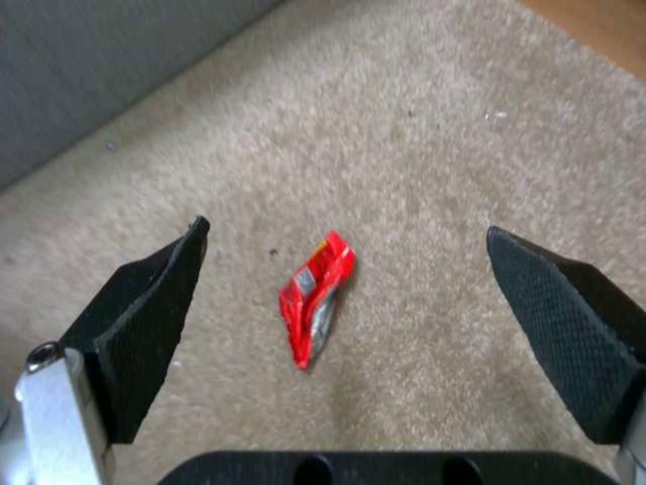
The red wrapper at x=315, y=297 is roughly 4 cm across.
